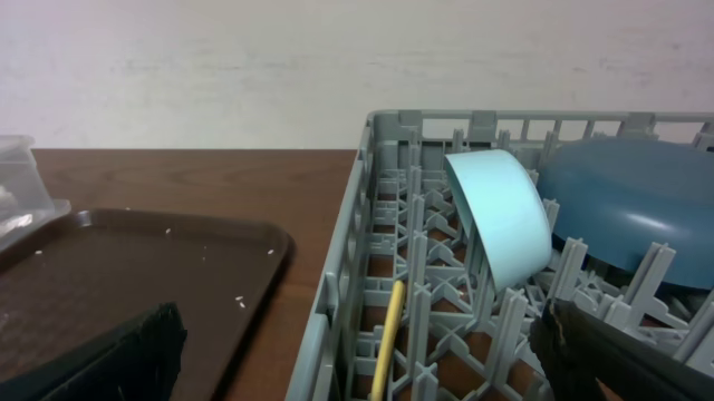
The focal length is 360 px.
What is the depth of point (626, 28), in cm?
49.9
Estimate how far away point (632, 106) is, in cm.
54.7
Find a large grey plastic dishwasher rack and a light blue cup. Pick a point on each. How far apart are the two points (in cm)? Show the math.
Large grey plastic dishwasher rack: pixel (397, 201), depth: about 43.9 cm
Light blue cup: pixel (499, 205), depth: about 24.1 cm
Gap across the image: about 4.4 cm
Depth gap = 43.9 - 24.1 = 19.8 cm
Distance = sqrt(gap across the image^2 + depth gap^2) = sqrt(4.4^2 + 19.8^2) = 20.3 cm
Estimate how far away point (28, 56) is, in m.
0.590
